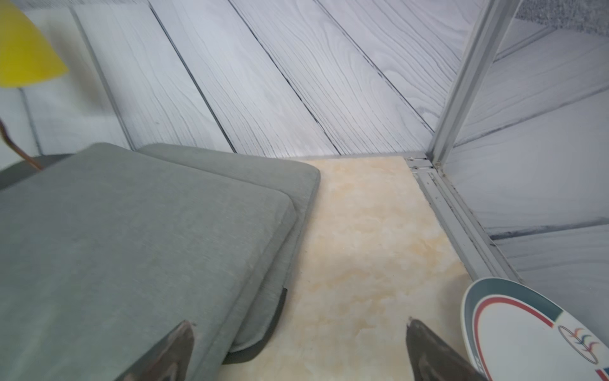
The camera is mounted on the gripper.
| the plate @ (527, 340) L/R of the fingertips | Right. |
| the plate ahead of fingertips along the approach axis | 2.8 in. |
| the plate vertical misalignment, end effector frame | Down by 5.0 in. |
